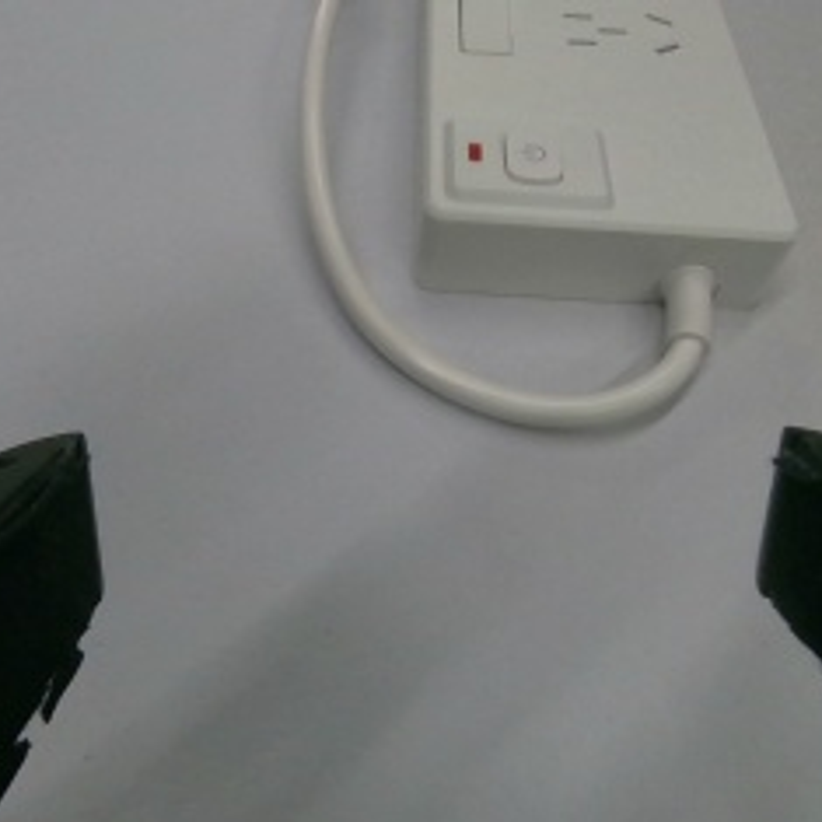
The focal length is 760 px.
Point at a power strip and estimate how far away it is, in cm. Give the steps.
Pixel: (603, 183)
Opposite edges: (426, 148), (772, 154)
Span in pixels = sqrt((772 - 426)^2 + (154 - 148)^2) = 346 px
Physical span: about 8.5 cm
Depth = focal length * physical span / span in pixels = 760 * 8.5 / 346 = 18.7 cm
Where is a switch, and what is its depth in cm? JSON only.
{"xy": [487, 36], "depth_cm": 20.6}
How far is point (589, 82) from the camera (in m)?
0.198
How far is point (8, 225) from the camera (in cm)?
20.0
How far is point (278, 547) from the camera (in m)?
0.154
